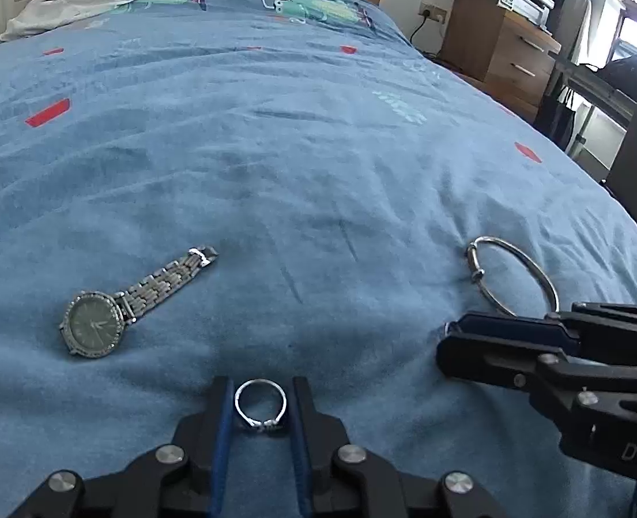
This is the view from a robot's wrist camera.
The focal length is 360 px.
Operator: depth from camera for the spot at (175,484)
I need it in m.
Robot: Its depth is about 0.062 metres.
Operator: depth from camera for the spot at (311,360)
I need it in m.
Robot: Its depth is about 0.121 metres.
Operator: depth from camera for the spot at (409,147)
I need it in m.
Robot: Its depth is about 0.270 metres.
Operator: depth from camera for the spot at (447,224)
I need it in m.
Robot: Its depth is about 0.201 metres.
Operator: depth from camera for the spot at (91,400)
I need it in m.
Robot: Its depth is about 0.089 metres.
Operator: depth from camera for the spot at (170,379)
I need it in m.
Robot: Its depth is about 0.103 metres.
